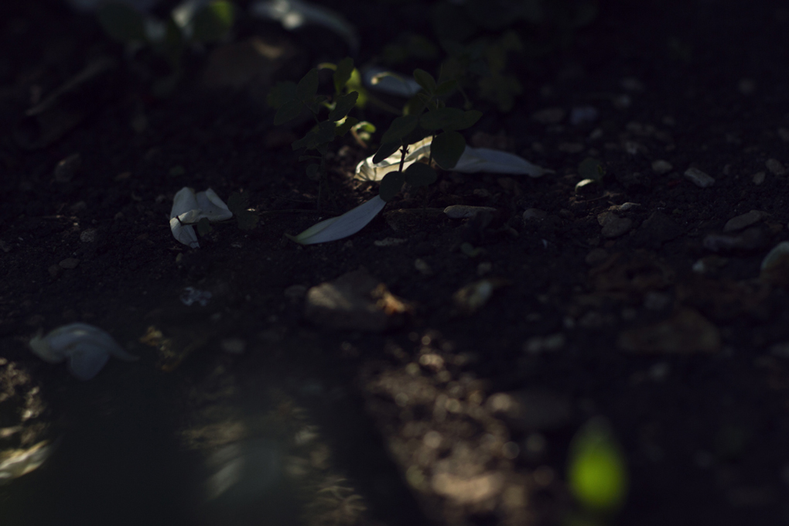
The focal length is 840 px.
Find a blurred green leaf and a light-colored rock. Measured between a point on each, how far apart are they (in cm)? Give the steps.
Blurred green leaf: pixel (597, 469), depth ≈ 18.4 cm
Light-colored rock: pixel (354, 305), depth ≈ 23.5 cm
Offset in the image plane ≈ 6.5 cm
Depth offset = 23.5 - 18.4 = 5.1 cm
Straight-line distance = sqrt(offset in the image plane^2 + depth offset^2) = sqrt(6.5^2 + 5.1^2) = 8.3 cm
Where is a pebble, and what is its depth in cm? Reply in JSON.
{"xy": [673, 335], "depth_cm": 21.8}
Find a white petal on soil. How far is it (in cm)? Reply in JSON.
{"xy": [463, 164], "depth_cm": 29.0}
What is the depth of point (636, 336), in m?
0.220
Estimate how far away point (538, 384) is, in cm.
21.2
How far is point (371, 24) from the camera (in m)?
0.387
